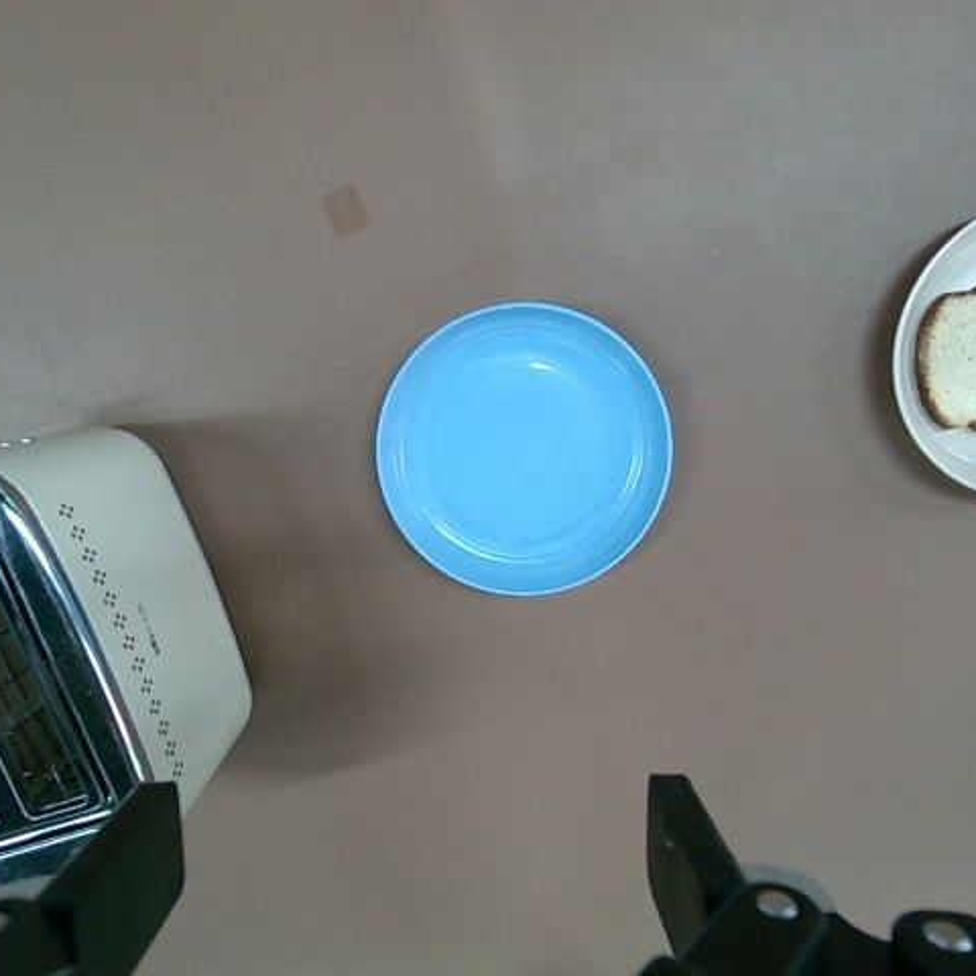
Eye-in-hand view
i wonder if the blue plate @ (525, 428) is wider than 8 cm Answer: Yes
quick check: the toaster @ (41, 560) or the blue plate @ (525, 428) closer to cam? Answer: The toaster
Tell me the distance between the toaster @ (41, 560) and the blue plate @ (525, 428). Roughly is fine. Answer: About 30 cm
